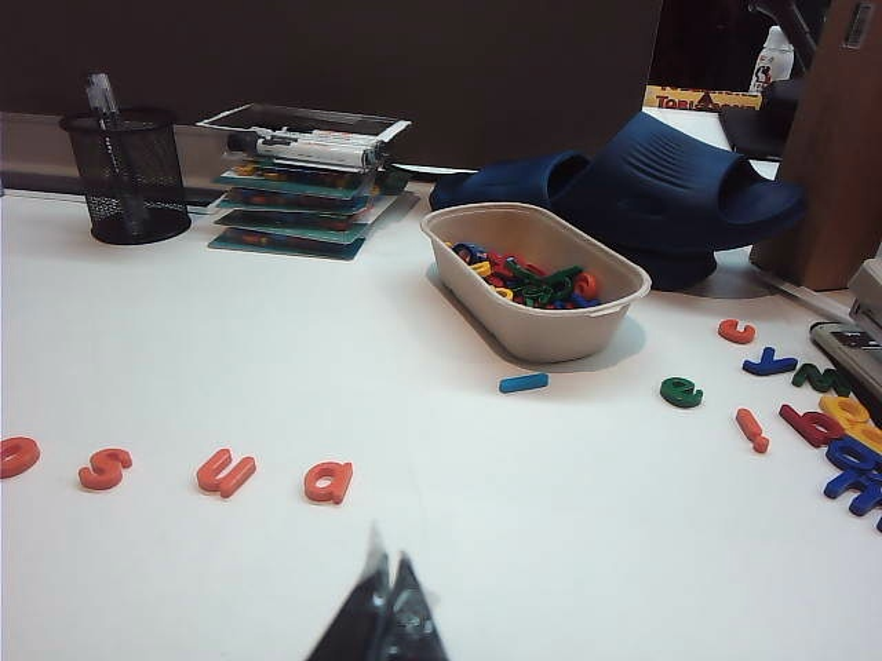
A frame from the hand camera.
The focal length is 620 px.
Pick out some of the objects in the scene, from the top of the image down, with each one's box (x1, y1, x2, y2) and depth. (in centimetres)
- brown cardboard box: [750, 0, 882, 291]; 47.1 cm
- white bottle: [748, 26, 794, 94]; 115.4 cm
- black mesh pen holder: [59, 107, 190, 245]; 52.4 cm
- beige plastic container: [420, 202, 650, 362]; 52.2 cm
- blue plastic letter: [743, 347, 798, 376]; 41.0 cm
- red plastic letter: [779, 403, 845, 448]; 36.1 cm
- red plastic letter: [0, 437, 40, 479]; 31.3 cm
- red plastic letter: [79, 449, 132, 490]; 30.9 cm
- red plastic letter: [197, 449, 256, 499]; 30.5 cm
- red plastic letter: [305, 461, 353, 504]; 30.9 cm

